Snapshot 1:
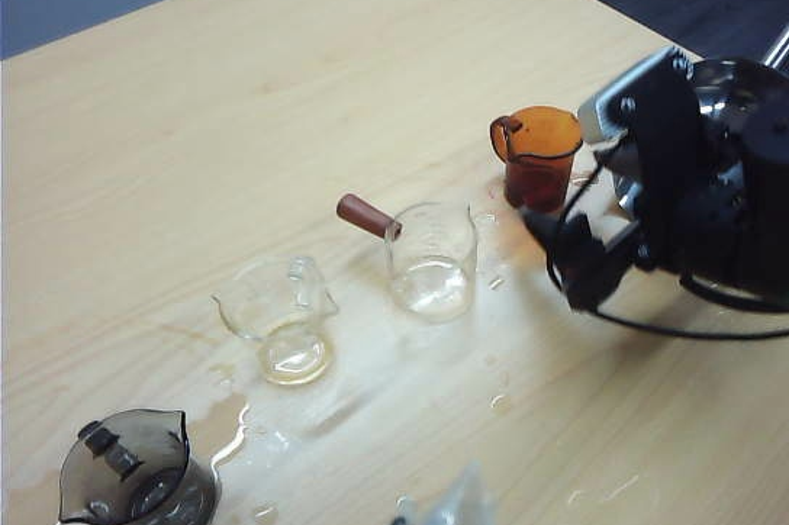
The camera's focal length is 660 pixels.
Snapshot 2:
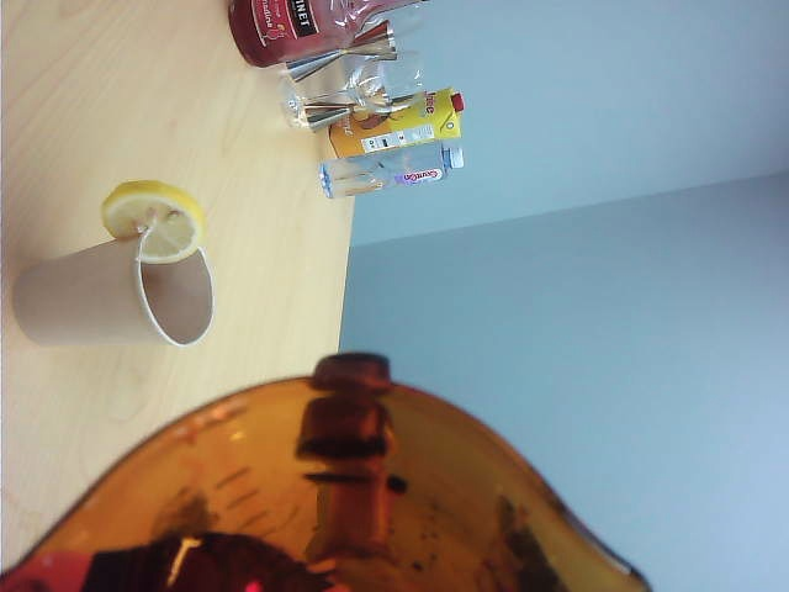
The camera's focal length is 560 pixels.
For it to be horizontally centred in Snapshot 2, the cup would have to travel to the right.
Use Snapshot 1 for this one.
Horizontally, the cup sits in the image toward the right.
